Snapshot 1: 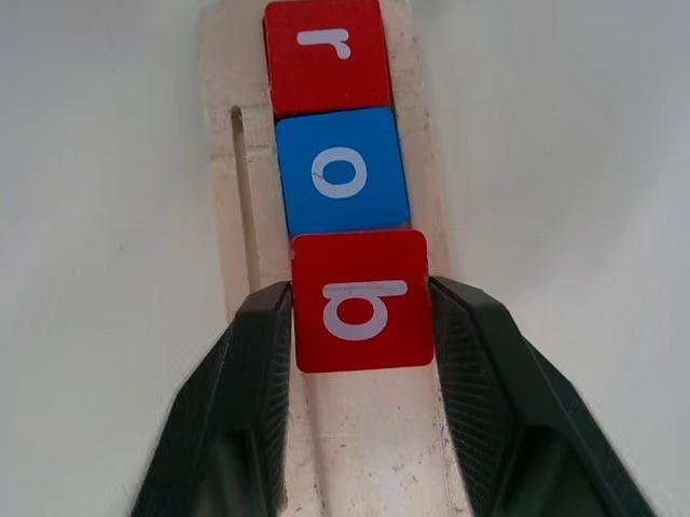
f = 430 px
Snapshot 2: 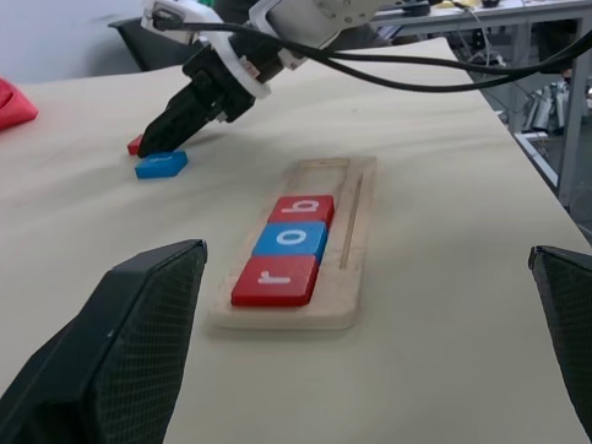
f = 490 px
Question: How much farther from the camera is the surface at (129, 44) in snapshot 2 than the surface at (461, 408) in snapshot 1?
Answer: 958mm.

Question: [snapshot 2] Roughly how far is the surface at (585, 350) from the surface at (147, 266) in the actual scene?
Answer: 74mm.

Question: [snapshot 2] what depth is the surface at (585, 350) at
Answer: 77mm.

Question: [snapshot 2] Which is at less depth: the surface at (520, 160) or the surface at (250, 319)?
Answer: The surface at (250, 319).

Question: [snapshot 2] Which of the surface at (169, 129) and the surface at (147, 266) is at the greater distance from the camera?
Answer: The surface at (169, 129).

